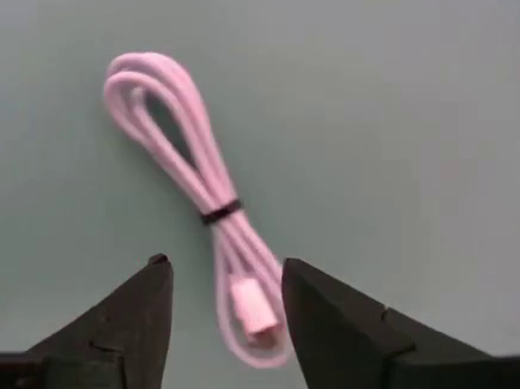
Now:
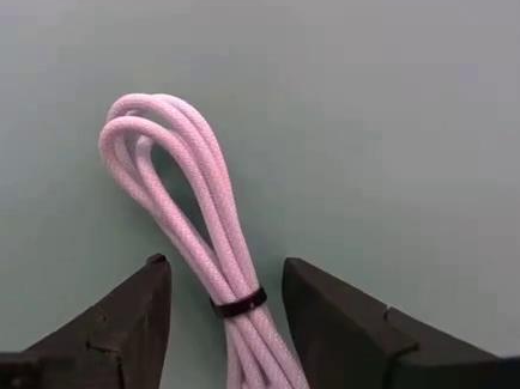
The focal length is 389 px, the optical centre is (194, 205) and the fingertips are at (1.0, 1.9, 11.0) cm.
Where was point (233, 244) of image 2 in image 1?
[215, 166]
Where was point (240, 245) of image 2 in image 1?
[219, 166]
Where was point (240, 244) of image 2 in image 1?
[219, 166]
